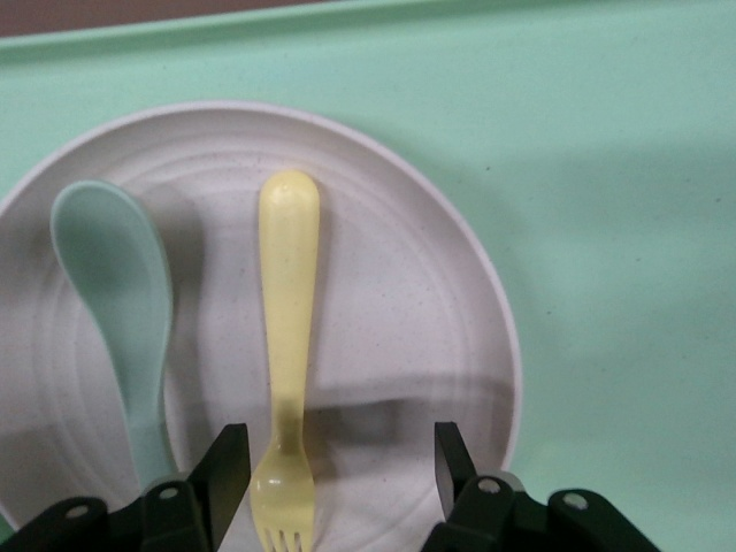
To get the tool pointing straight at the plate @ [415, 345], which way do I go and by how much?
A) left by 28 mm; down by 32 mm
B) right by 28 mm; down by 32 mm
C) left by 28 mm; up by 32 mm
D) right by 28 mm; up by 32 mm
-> D)
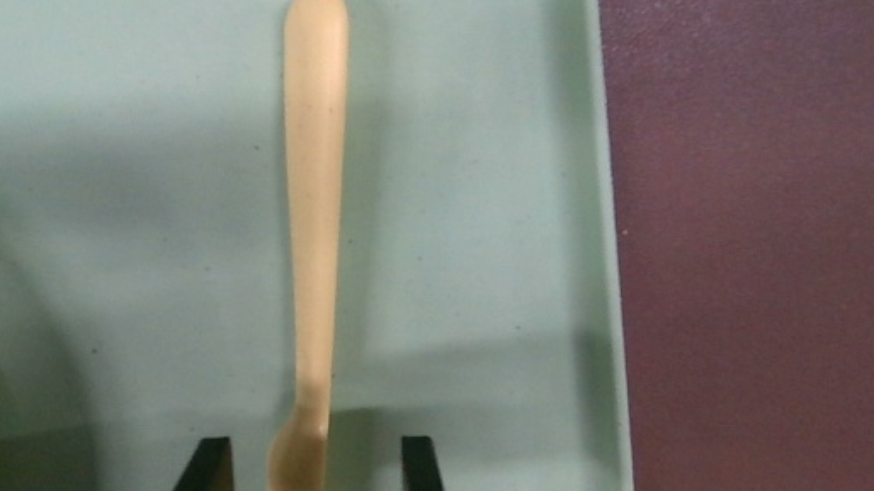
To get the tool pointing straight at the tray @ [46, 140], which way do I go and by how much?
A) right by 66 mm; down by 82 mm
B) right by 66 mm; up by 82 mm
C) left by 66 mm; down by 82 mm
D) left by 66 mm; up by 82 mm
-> D)
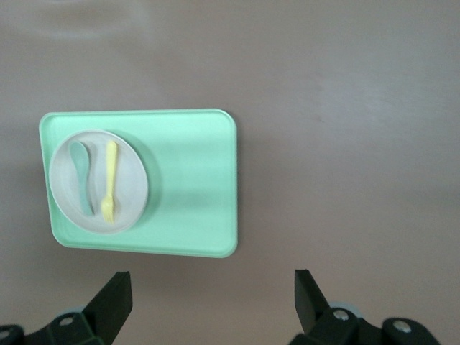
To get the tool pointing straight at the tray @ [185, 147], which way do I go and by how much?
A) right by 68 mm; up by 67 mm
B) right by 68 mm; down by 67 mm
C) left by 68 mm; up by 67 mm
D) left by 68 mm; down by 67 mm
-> C)
